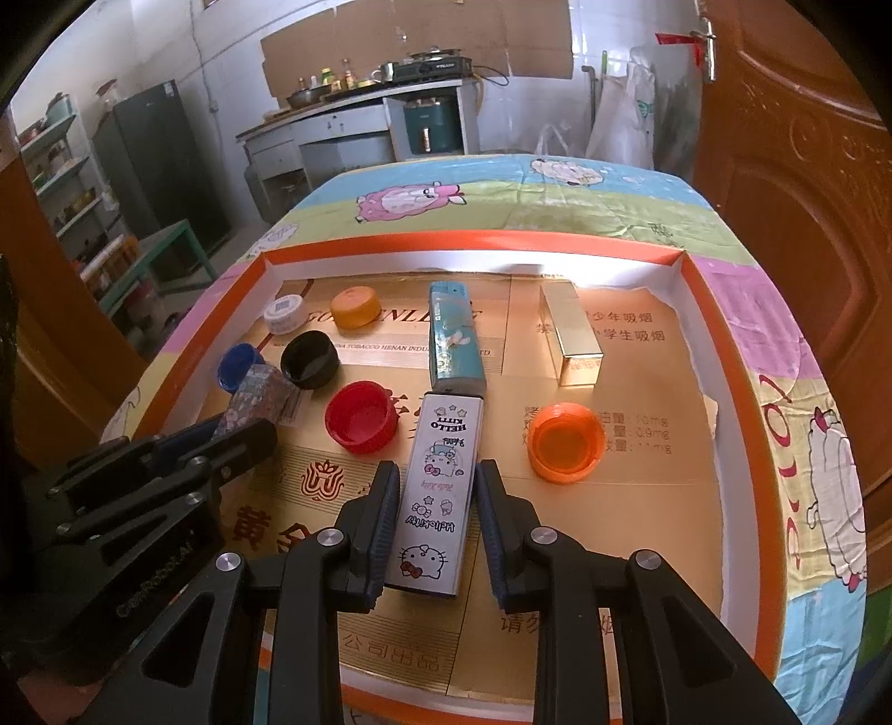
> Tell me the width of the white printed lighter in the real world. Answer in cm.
2.3 centimetres
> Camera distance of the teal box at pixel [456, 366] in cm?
14.6 centimetres
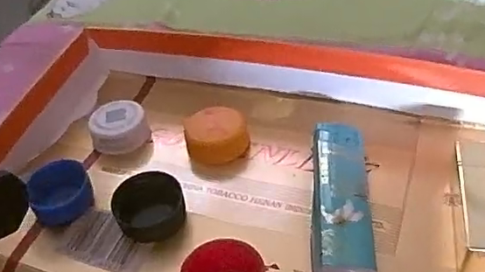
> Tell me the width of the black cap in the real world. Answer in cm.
3.1 centimetres
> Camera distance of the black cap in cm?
22.0 centimetres
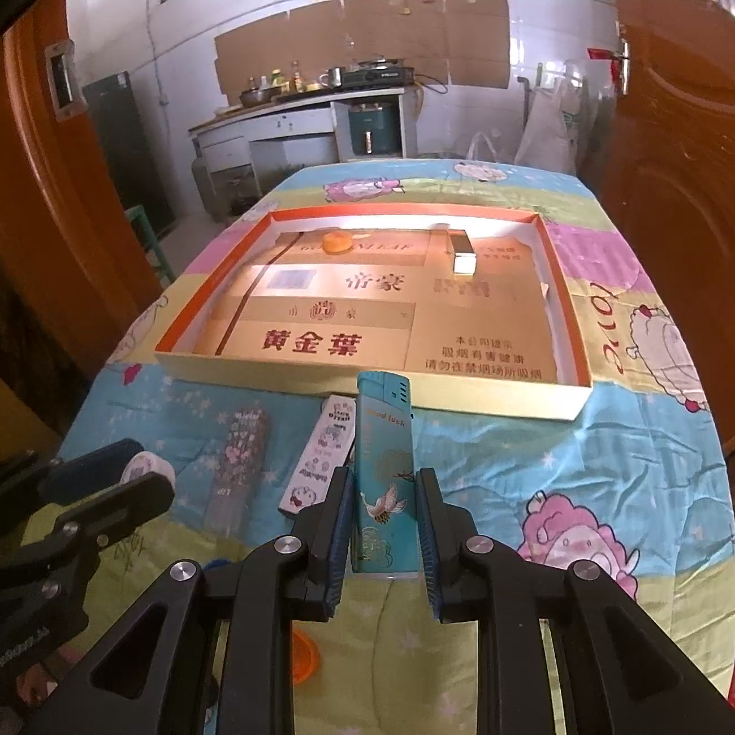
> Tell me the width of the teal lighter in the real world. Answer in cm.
2.1 centimetres
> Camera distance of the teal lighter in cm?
11.0 centimetres
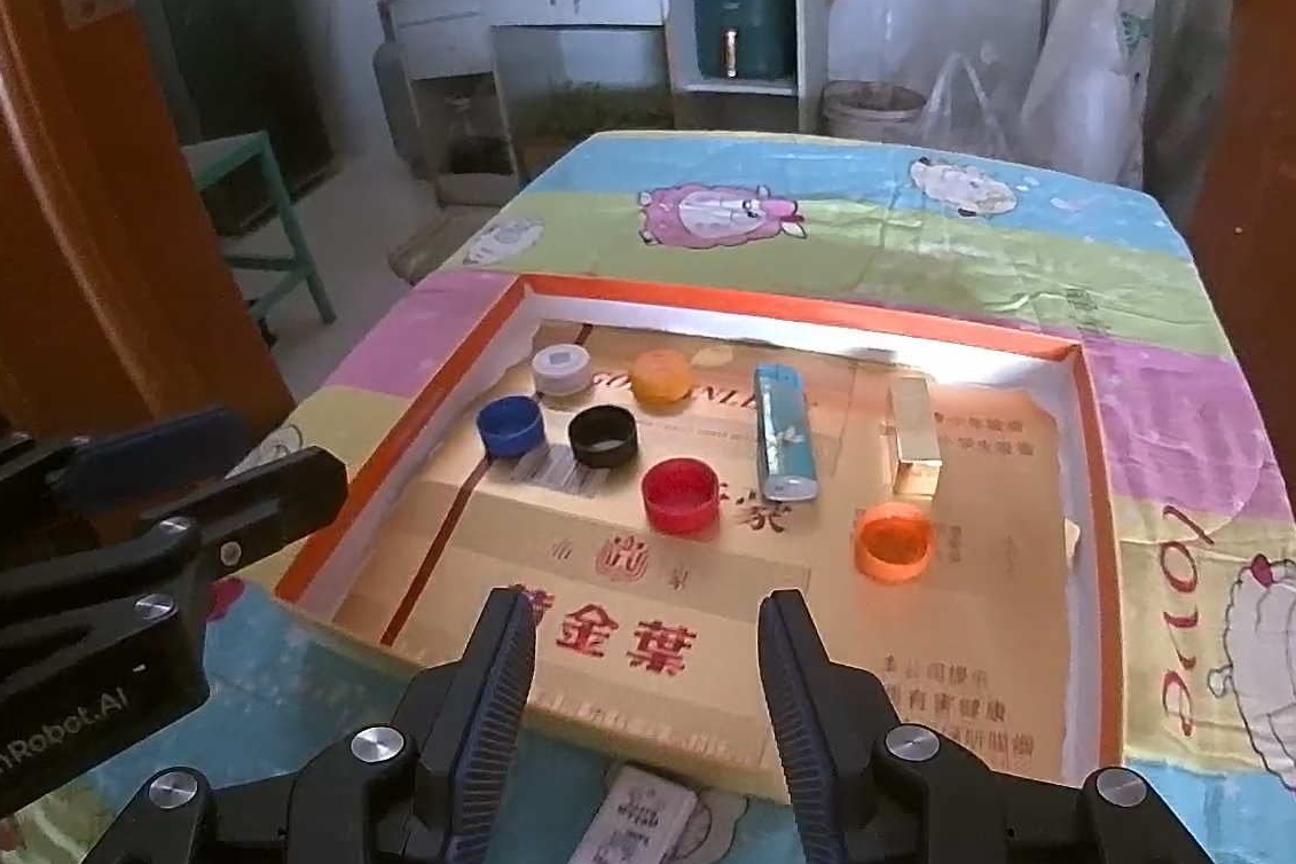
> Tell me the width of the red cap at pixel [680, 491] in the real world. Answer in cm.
3.1 centimetres
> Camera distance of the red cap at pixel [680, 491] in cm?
28.5 centimetres
